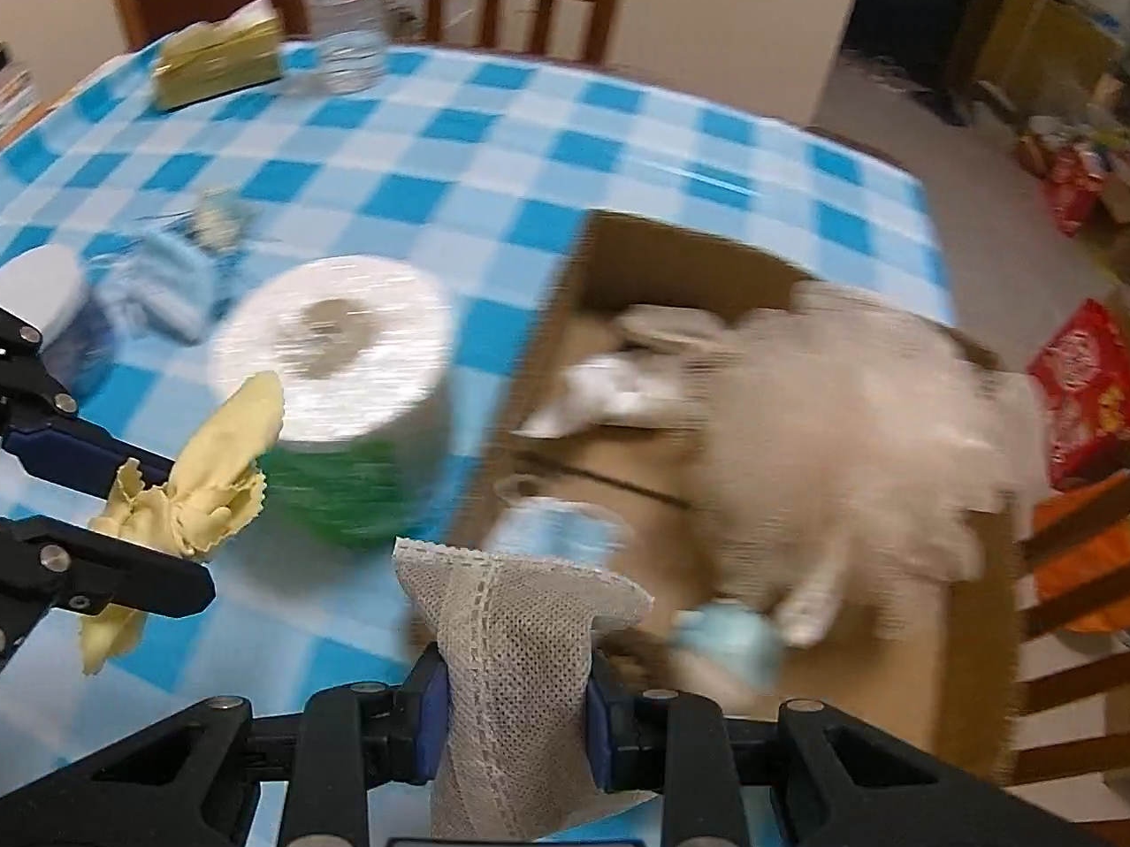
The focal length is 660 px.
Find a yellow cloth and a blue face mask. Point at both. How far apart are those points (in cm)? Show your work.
Yellow cloth: pixel (211, 496), depth ≈ 15.3 cm
Blue face mask: pixel (540, 528), depth ≈ 27.5 cm
Gap in the image plane ≈ 8.7 cm
Depth gap = 27.5 − 15.3 = 12.2 cm
Distance = √(gap in the image plane² + depth gap²) = √(8.7² + 12.2²) = 15.0 cm
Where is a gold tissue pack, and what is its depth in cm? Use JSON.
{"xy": [207, 61], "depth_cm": 48.7}
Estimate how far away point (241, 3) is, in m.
1.597
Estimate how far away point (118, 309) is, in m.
0.385
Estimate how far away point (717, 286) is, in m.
0.337
